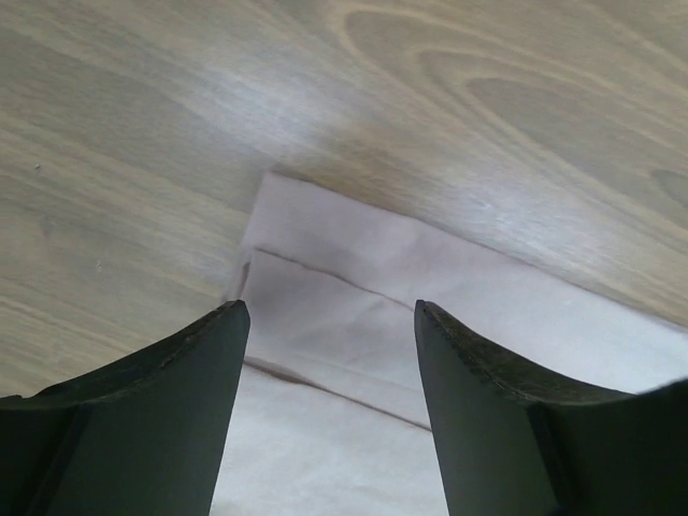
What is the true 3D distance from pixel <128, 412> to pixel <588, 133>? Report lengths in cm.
About 20.0 centimeters
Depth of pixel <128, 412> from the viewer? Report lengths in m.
About 0.071 meters
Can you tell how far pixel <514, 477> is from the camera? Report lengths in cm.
About 6.7 centimeters
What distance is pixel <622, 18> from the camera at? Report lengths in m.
About 0.174 meters
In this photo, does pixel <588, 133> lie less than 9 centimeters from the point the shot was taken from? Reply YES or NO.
NO
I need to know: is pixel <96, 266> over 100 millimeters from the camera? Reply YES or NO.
YES
